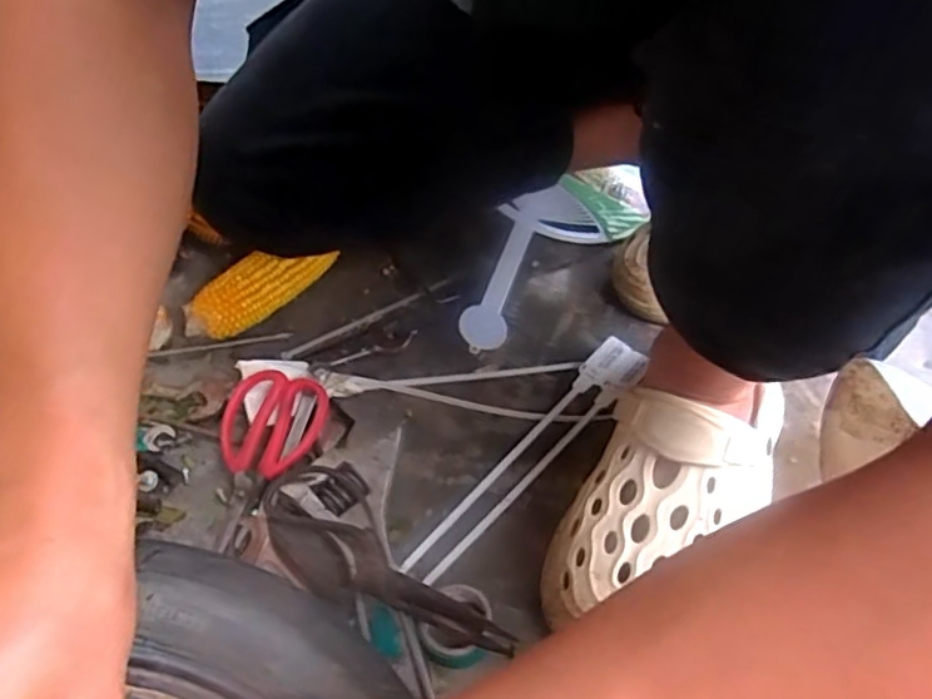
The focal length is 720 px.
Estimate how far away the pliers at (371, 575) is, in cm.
47.9
